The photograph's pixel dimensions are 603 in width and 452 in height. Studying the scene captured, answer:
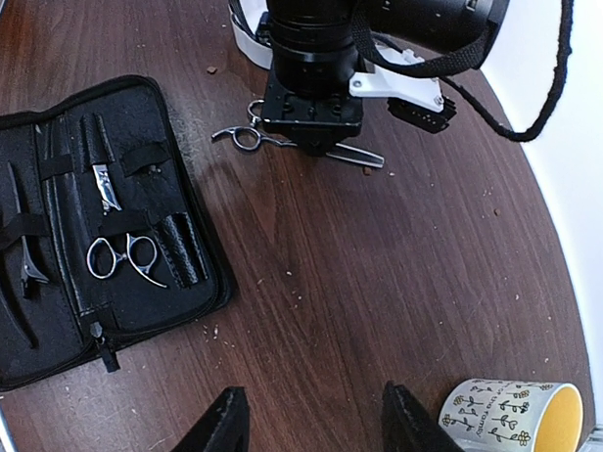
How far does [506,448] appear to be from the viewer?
179mm

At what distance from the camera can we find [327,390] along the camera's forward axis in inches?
9.87

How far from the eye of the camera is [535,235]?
39.1cm

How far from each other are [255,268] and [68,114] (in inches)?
8.71

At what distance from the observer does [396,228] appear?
1.034ft

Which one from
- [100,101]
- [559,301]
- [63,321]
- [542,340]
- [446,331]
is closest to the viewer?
[63,321]

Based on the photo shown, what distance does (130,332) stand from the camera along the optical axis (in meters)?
0.210

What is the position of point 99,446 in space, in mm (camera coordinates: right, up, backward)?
(-156, -169, -183)

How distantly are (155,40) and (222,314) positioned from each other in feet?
0.940

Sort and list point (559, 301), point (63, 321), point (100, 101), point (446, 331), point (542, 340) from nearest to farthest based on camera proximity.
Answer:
point (63, 321) < point (100, 101) < point (446, 331) < point (542, 340) < point (559, 301)

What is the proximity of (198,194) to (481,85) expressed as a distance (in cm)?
46.5

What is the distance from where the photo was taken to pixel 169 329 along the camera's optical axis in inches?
8.46

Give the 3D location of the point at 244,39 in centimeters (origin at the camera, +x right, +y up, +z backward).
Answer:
(-5.7, 18.3, -28.8)

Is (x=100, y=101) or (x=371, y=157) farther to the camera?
(x=371, y=157)

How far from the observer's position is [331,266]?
28.3cm

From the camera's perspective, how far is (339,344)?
0.266 metres

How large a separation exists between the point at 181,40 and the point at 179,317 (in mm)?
279

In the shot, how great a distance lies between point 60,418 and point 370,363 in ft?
0.865

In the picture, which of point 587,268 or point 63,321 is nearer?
point 63,321

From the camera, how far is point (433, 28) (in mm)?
121

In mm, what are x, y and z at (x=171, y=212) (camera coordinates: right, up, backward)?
(-99, 10, -240)

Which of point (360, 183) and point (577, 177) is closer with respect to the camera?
point (360, 183)

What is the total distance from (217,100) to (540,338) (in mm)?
483
